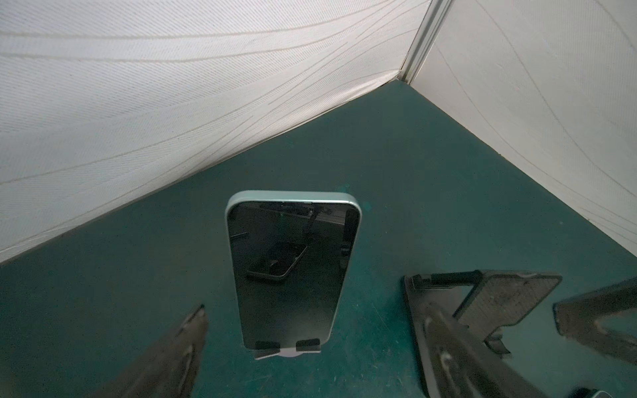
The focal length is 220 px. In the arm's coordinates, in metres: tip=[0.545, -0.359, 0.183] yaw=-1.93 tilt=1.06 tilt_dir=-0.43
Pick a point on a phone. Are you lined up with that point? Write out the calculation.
Phone: pixel (293, 272)
Spot straight below the gripper: (296, 335)
Error right in the picture: about -0.007 m
Error up in the picture: about 0.028 m
Picture right, in the arm's axes = (cos(yaw), sin(yaw)) = (cos(-1.93), sin(-1.93)) = (-0.352, -0.936)
Picture up, in the arm's axes = (-sin(yaw), cos(yaw)) = (0.936, -0.352)
Move = error right * picture right + error up * picture up = -0.007 * (-0.352, -0.936) + 0.028 * (0.936, -0.352) = (0.029, -0.003) m
New position = tip + move = (0.545, -0.359) + (0.029, -0.003) = (0.574, -0.362) m
Length of the move = sqrt(0.029^2 + (-0.003)^2) = 0.029 m
Lined up (within 0.02 m)? 0.029 >= 0.02, so no
